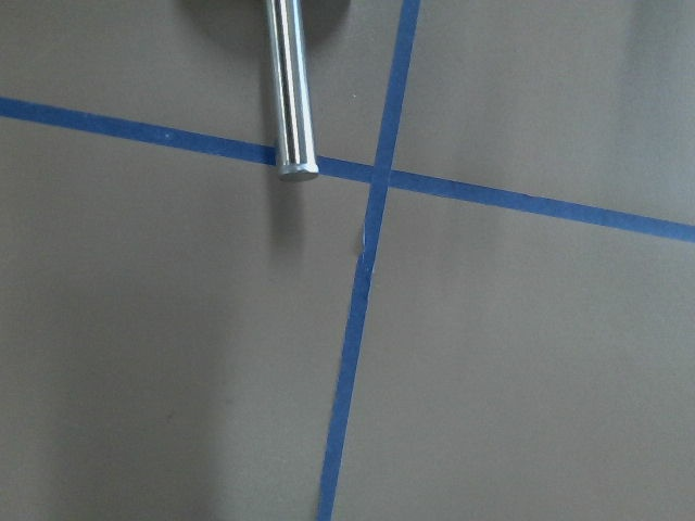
The distance between the lens and the spot at [16, 431] is 265 mm.
The camera sees the spot at [645, 297] at a depth of 299 mm.
The distance between the camera and the spot at [339, 390] comes out to 282 mm.
Relative to the camera, the spot at [366, 130] sits at a depth of 279 mm.
